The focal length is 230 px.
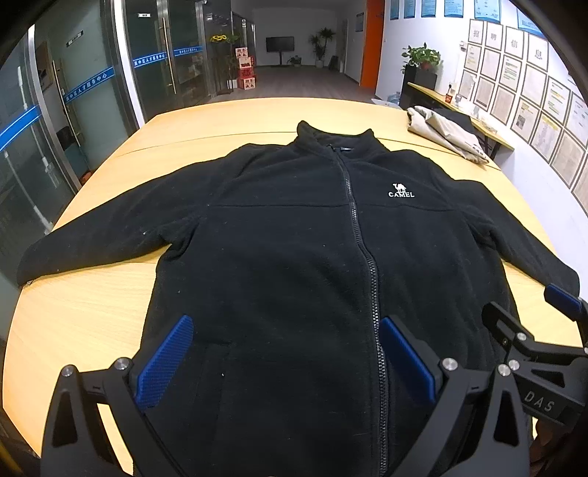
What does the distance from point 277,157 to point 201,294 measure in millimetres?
307

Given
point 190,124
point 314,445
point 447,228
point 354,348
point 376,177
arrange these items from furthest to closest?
point 190,124 > point 376,177 > point 447,228 > point 354,348 > point 314,445

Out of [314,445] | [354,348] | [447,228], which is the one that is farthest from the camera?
[447,228]

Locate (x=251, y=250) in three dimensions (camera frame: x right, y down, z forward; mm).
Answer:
(-44, -2, 287)

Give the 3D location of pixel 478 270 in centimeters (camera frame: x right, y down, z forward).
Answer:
(29.8, 3.0, 25.7)

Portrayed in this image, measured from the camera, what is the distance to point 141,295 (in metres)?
0.248

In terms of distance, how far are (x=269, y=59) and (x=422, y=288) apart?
690.0 cm

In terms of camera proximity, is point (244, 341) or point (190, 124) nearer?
point (244, 341)

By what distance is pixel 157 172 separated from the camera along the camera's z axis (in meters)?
0.436

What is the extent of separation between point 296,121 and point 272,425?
2.256ft

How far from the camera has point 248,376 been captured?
0.185 m

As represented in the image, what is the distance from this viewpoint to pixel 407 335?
88 millimetres

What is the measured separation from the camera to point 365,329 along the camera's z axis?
0.718ft

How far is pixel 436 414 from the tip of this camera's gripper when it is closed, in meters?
0.100

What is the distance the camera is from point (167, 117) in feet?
2.358

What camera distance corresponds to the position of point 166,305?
0.233 metres

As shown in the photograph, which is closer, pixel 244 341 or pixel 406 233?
pixel 244 341

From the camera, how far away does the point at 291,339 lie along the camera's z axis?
0.213 m

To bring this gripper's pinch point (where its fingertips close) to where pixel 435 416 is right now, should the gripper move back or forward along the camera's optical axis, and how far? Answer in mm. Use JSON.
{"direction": "back", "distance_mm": 89}

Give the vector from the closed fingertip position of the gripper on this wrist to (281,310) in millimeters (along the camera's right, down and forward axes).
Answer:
(-5, 27, 105)

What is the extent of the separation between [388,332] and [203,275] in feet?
0.727

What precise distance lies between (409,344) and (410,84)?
297.5cm

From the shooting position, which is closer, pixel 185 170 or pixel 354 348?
pixel 354 348

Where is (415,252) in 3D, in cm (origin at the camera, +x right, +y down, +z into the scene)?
(18.0, 0.1, 28.0)

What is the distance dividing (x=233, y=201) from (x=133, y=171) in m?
0.350

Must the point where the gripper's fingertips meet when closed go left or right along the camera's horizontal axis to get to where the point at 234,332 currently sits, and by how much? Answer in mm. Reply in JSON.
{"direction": "left", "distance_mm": 52}

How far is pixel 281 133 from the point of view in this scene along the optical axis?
1.730 feet
